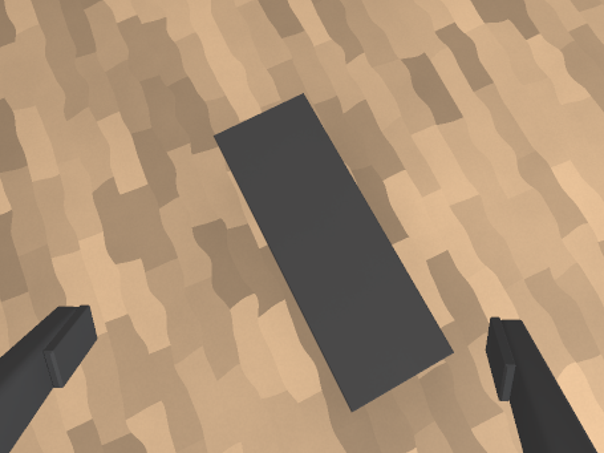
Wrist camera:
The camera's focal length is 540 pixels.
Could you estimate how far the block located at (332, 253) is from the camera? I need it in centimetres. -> 16.4 cm
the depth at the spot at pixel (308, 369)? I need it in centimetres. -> 18.3 cm
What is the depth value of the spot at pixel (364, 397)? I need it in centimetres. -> 15.1 cm
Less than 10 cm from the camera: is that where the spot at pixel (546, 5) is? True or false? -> False
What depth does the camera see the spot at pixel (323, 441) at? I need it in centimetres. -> 17.6 cm
